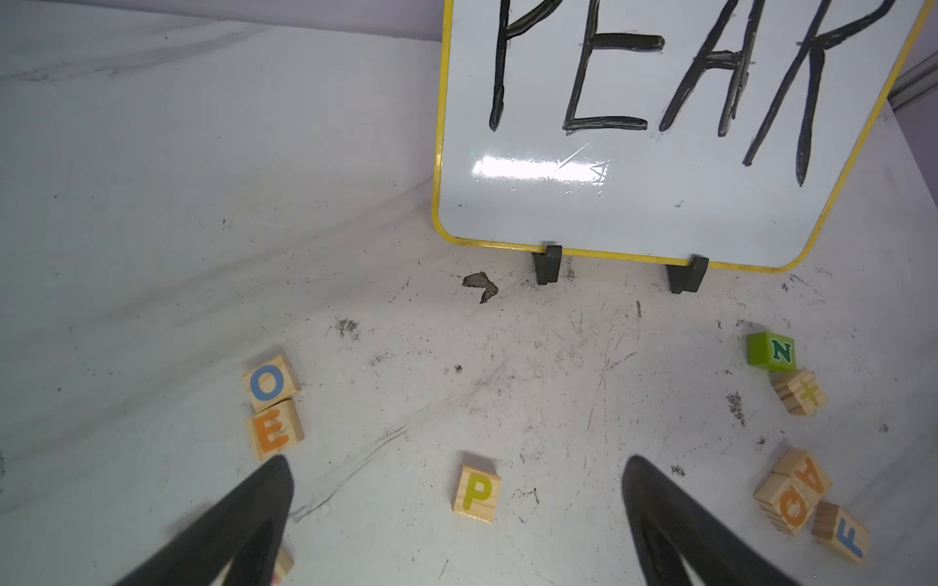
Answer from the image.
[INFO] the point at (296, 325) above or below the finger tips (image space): Above.
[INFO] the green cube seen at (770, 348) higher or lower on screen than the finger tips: Higher.
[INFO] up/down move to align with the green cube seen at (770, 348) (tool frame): Down by 9.4 cm.
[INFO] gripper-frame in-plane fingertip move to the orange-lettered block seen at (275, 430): Left by 13.4 cm and down by 10.4 cm.
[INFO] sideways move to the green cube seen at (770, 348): Right by 28.3 cm.
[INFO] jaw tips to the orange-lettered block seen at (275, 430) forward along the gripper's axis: 10.7 cm.
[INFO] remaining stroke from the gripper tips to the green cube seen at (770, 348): 18.3 cm.
